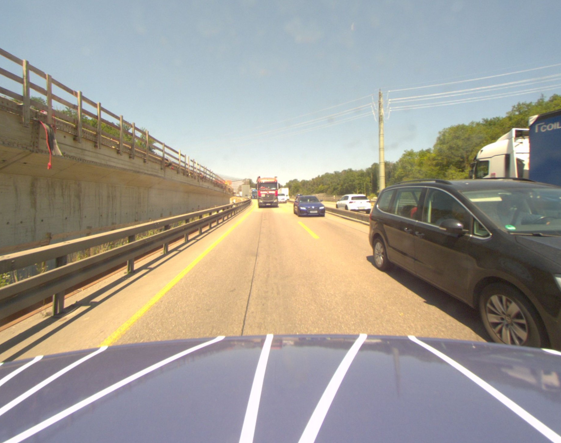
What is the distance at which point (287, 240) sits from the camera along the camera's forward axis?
996 centimetres

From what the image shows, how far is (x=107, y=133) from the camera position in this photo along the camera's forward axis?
1024cm

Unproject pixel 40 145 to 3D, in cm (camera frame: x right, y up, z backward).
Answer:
(-679, 214, -732)

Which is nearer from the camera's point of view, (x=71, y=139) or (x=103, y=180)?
(x=71, y=139)

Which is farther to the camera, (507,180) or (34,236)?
(507,180)

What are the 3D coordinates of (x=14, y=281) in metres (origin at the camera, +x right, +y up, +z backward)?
(-2.98, -0.66, -3.03)

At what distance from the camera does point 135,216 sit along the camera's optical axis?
15.4 meters

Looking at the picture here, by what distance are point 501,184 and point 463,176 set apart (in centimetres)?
6544

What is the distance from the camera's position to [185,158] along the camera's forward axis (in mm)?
21157

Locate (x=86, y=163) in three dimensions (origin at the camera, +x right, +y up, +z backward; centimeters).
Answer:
(-696, 206, -943)

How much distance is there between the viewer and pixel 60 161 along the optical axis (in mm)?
8168

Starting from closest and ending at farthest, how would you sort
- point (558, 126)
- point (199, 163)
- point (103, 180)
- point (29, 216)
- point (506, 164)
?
point (29, 216), point (558, 126), point (506, 164), point (103, 180), point (199, 163)

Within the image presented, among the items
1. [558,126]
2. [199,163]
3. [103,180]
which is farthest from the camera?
[199,163]

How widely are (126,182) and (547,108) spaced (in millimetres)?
102996

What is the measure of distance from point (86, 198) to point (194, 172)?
43.8 feet

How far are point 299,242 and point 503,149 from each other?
346 inches

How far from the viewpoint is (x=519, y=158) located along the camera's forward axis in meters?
10.1

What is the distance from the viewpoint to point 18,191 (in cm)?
790

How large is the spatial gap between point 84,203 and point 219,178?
2915 centimetres

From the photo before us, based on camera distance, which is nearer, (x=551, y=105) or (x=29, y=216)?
(x=29, y=216)

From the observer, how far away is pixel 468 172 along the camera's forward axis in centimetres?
6498

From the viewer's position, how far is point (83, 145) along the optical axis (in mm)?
9157

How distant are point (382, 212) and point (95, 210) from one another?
11830mm
